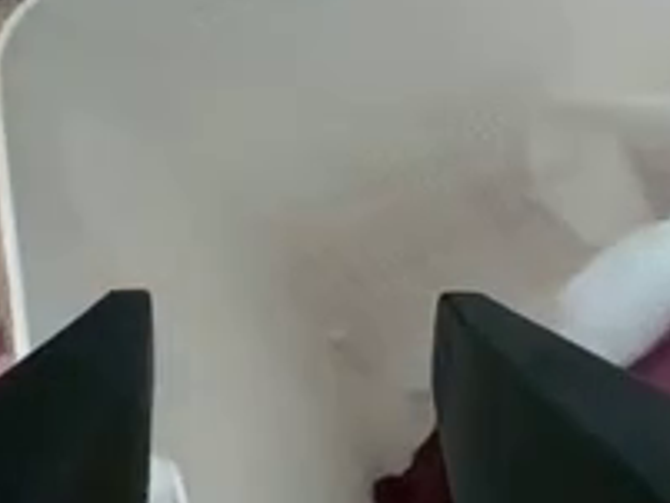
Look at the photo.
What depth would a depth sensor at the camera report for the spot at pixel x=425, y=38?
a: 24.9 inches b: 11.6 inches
b
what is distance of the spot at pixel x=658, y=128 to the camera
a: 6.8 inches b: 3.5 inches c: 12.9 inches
c
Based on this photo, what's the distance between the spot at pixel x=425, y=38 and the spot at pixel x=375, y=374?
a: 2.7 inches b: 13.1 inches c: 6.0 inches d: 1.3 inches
c
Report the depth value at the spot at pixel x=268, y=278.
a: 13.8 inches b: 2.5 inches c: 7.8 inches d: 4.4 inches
a
